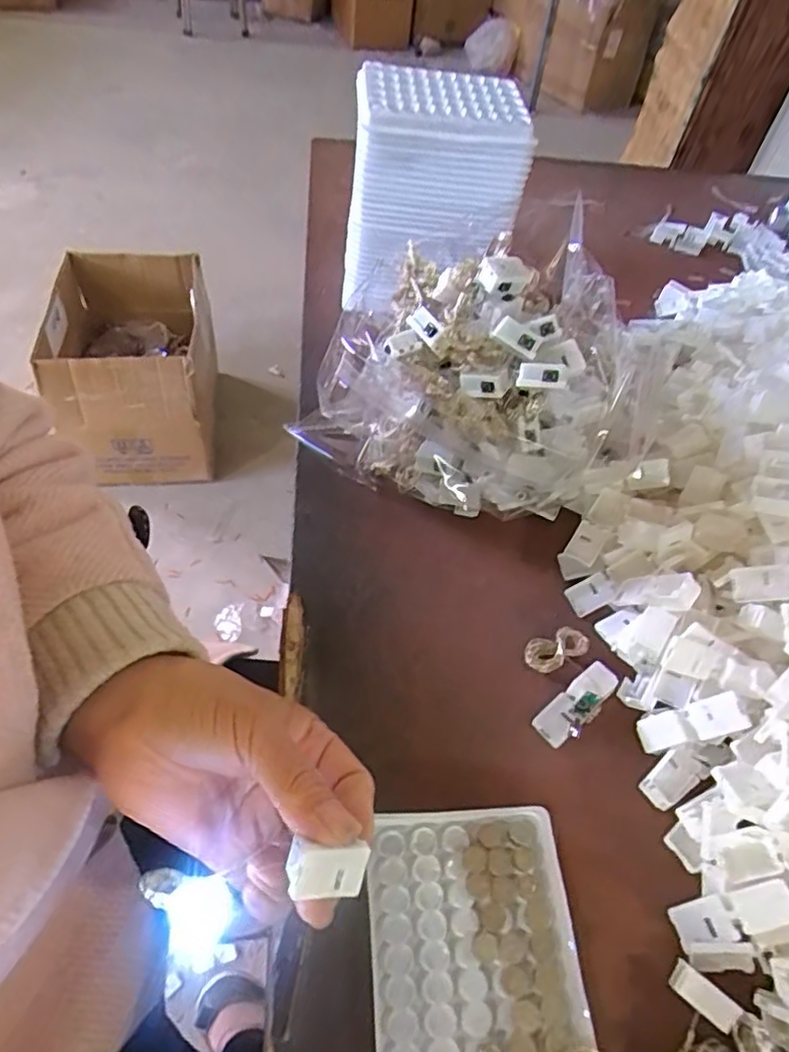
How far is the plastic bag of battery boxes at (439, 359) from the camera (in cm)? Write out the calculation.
Edges: (317, 376), (628, 376)
Physical size ≈ 21.0 cm
Size in the image = 628 − 317 = 311 px
Focal length ≈ 630 px
Distance from the camera = focal length × physical size / size in the image = 630 × 21.0 / 311 = 42.5 cm
